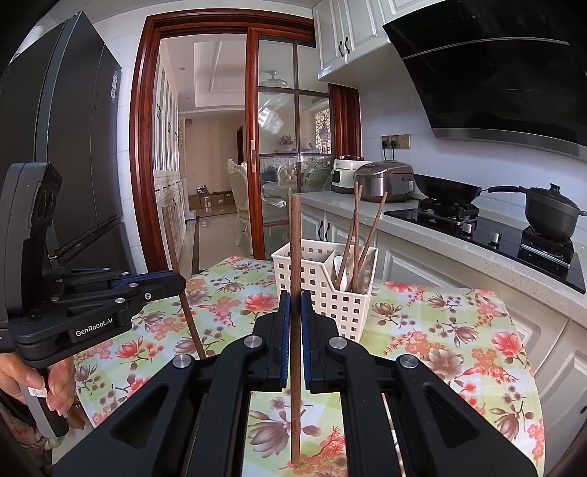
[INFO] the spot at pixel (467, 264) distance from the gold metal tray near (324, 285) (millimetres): Not found.
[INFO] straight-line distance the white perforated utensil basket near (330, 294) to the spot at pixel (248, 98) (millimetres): 1464
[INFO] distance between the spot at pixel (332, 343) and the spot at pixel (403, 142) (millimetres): 1480
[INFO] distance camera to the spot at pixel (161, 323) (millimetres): 390
